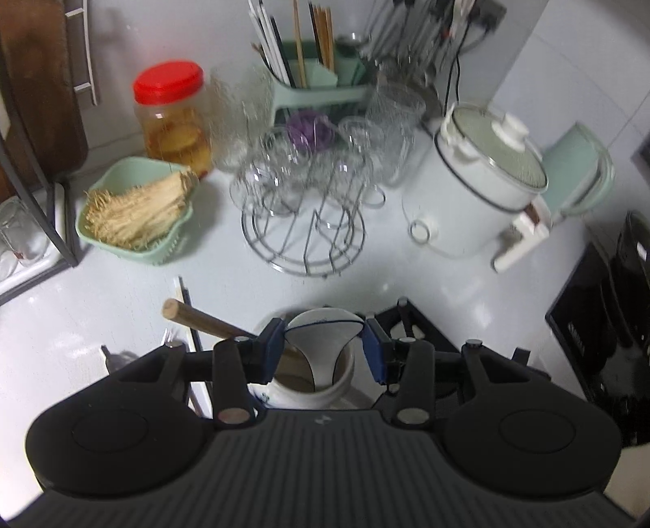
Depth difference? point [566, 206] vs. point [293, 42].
5.8 inches
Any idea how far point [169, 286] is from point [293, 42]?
15.6 inches
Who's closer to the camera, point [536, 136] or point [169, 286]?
Point [169, 286]
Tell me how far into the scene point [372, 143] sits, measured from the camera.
14.4 inches
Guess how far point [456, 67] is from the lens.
24.1 inches
